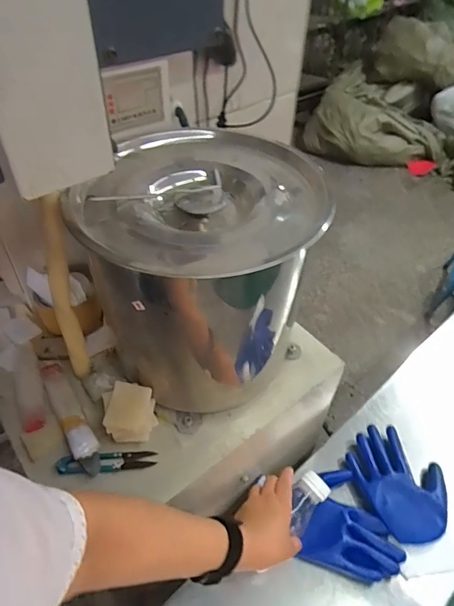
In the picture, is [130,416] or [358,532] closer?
[130,416]

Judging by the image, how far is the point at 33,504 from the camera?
0.290 m

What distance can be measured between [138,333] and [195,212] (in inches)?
8.08

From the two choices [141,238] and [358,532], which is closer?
[141,238]

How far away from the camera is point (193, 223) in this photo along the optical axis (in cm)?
44.2

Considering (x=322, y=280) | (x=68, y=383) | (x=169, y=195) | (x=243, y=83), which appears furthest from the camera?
(x=322, y=280)

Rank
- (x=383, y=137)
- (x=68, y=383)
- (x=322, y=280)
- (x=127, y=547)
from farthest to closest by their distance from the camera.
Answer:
(x=383, y=137) > (x=322, y=280) > (x=68, y=383) > (x=127, y=547)

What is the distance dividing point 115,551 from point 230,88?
1.007 m

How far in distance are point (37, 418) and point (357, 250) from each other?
1965mm

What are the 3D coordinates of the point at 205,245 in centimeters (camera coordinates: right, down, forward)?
(-1.9, -5.0, 37.9)

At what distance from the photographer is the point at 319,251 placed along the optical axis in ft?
7.647

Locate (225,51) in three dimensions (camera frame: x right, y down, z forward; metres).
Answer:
(-0.003, -0.528, 0.903)

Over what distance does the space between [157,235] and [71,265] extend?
0.268 meters

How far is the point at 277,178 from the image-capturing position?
0.469m

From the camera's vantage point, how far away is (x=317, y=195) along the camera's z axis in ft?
1.411

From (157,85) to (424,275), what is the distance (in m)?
1.813

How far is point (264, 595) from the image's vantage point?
1242 mm

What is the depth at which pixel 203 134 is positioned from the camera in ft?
1.667

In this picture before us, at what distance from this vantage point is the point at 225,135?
518 mm

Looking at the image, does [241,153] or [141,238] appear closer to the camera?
[141,238]

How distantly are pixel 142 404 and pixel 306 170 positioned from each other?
1.034 ft

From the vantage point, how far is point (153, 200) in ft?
1.451

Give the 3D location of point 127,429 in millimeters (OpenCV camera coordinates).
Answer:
(-111, 141, 486)
